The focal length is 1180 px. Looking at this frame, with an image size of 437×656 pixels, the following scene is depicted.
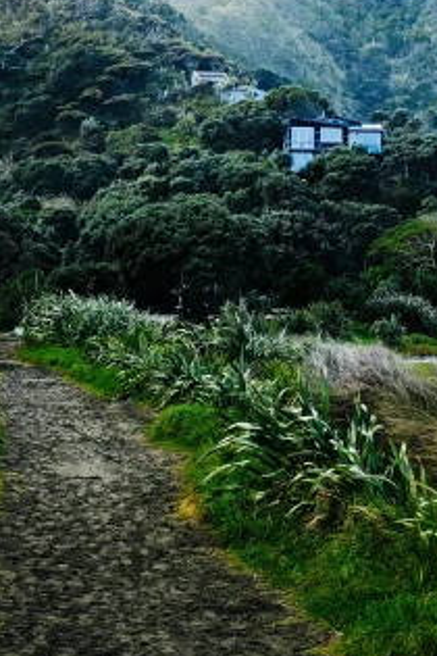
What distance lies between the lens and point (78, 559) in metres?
9.41

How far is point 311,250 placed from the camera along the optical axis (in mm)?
56694

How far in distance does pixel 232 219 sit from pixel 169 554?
42503 millimetres

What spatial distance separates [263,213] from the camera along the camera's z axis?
6025cm

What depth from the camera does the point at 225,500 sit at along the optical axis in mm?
10722

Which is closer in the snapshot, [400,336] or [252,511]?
[252,511]

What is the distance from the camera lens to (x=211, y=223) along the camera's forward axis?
50480 mm

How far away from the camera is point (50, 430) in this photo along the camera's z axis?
16.7 metres

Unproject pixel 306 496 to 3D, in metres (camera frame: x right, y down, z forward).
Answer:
(0.73, 1.35, 9.88)

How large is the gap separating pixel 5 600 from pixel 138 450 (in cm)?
662

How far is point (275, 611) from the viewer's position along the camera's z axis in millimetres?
8029

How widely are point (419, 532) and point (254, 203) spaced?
56823 mm

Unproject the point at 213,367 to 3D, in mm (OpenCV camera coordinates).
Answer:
(-67, 564, 17845)

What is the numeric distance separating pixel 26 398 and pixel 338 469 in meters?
11.8

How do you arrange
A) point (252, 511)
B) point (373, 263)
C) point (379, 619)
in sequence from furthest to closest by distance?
point (373, 263) → point (252, 511) → point (379, 619)

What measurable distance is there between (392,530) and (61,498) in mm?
4278

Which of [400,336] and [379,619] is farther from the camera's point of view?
[400,336]

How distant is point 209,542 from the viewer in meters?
10.0

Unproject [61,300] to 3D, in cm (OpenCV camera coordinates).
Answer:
(-451, -82, 3474)

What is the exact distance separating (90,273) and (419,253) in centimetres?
1643

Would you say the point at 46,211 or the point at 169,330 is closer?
the point at 169,330

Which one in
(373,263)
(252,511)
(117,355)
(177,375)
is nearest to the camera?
(252,511)

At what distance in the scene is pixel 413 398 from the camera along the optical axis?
447 inches
